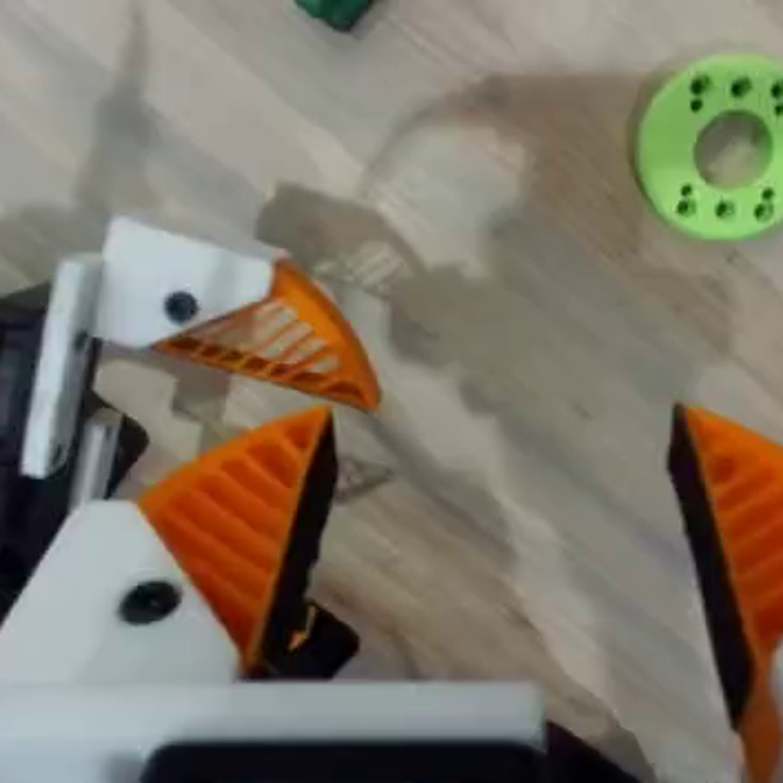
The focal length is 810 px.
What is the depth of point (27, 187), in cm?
42.5
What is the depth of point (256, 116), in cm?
41.2
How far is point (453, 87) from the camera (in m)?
0.406
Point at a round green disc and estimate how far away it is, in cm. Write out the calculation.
Pixel: (748, 85)
Endpoints: (728, 54), (728, 238)
Apparent size = 238 - 54 = 184 px
Physical size ≈ 8.6 cm
Distance from the camera = focal length × physical size / apparent size = 810 × 8.6 / 184 = 37.9 cm
